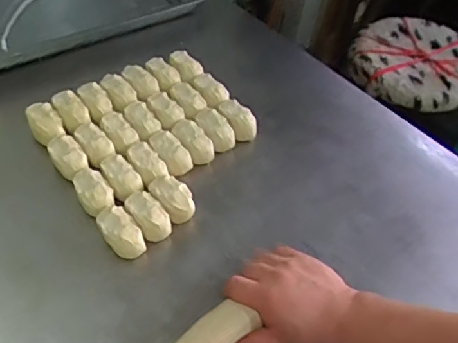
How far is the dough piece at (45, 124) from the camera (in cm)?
73.0
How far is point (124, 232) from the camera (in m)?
0.605
